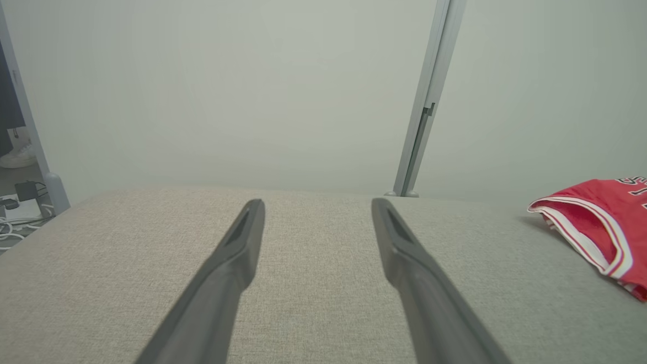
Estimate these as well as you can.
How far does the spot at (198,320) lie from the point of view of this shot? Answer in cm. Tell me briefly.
Roughly 6.2 centimeters.
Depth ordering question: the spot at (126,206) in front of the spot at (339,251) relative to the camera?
no
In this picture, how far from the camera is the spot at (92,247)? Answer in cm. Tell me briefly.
Roughly 30.8 centimeters.
